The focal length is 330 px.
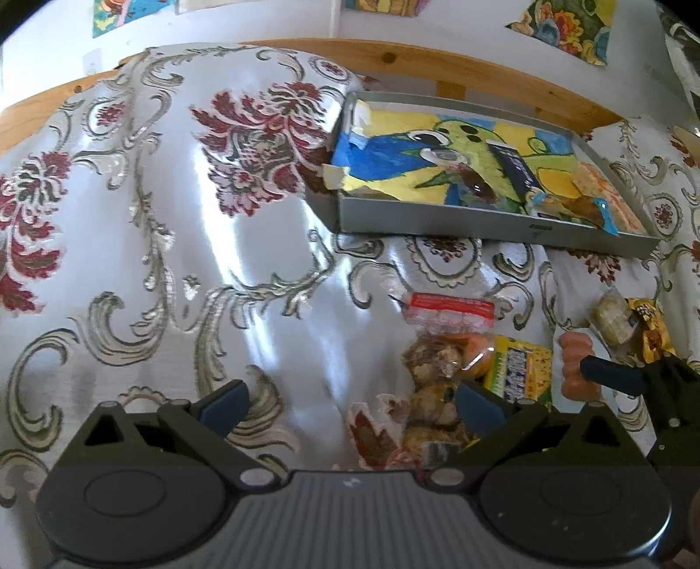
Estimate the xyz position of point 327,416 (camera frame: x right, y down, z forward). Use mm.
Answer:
(-14, 62, 172)

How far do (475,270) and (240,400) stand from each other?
0.190m

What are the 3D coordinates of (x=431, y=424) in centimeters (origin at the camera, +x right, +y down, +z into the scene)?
(4.2, 6.4, 16.0)

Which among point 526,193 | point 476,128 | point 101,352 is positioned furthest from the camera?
point 476,128

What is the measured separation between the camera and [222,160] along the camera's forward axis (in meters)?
0.237

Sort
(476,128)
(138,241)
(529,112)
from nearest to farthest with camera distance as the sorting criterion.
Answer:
(138,241) → (476,128) → (529,112)

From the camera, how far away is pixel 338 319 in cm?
21.4

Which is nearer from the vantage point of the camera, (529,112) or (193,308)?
(193,308)

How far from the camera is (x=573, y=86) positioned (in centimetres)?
41.7

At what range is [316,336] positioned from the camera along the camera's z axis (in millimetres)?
205

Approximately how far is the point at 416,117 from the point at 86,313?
16.61 inches

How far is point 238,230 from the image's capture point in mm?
223

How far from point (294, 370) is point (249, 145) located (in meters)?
0.209

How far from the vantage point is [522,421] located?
78 mm

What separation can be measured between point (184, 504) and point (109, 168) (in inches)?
11.39

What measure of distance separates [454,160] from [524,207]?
9.6 centimetres

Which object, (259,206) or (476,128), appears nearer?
(259,206)

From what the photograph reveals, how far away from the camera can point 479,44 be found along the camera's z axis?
0.404 m

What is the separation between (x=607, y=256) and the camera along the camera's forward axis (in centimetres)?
26.0

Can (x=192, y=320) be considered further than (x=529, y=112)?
No

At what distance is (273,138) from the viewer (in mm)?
266

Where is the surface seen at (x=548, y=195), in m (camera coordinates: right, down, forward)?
(0.189, -0.105, 0.260)

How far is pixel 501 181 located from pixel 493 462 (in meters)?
0.325
